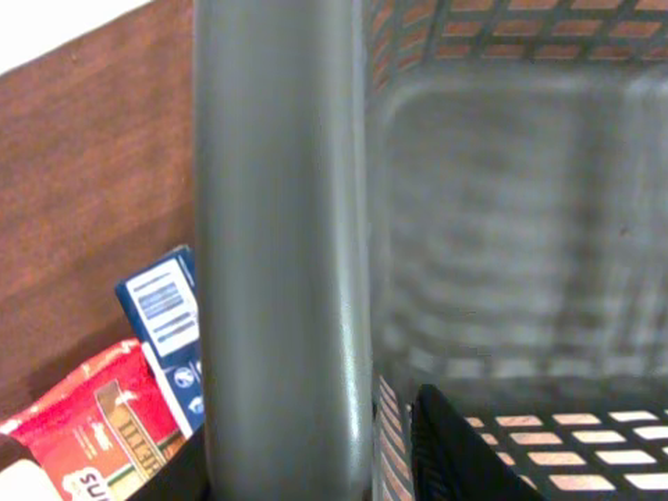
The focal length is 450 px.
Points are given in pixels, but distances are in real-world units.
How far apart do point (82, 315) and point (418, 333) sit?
23.7 centimetres

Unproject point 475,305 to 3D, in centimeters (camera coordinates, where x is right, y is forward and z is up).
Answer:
(9.5, 30.0, -3.7)

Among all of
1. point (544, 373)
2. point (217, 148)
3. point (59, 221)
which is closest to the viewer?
point (217, 148)

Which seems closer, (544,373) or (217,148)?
(217,148)

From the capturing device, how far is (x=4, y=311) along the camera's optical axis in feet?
1.077

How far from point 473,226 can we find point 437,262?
35mm

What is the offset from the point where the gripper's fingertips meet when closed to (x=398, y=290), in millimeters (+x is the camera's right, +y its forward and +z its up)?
(41, 206, 7)

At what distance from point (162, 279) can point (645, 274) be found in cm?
31.4

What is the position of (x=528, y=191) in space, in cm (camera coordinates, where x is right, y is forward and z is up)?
(13.4, 30.6, 4.1)

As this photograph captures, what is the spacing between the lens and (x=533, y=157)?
30.8 centimetres

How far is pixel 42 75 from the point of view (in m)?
0.341

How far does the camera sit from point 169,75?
1.119 feet

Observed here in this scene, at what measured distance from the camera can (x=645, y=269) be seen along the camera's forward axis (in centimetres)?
30.2

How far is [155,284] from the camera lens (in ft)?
0.834

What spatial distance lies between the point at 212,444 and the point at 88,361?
0.300 m

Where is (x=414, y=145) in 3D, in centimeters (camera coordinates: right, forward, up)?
(5.5, 30.8, 7.2)

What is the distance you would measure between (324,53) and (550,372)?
0.305 metres

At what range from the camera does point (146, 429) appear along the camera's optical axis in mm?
294

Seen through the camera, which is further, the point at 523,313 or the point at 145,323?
the point at 523,313

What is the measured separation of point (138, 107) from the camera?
0.339 m

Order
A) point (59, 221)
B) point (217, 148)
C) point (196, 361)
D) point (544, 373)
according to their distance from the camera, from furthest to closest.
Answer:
point (59, 221)
point (544, 373)
point (196, 361)
point (217, 148)

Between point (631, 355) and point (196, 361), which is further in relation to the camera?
point (631, 355)

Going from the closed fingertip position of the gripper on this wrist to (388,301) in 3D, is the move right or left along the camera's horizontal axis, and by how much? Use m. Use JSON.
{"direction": "right", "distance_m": 0.034}

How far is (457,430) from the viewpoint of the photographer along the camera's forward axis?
74 millimetres

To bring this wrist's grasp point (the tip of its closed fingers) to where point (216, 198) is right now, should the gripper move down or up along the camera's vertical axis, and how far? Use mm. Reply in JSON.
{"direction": "up", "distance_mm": 40}

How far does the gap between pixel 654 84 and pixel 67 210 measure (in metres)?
0.433

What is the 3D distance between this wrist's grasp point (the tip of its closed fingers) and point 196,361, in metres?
0.177
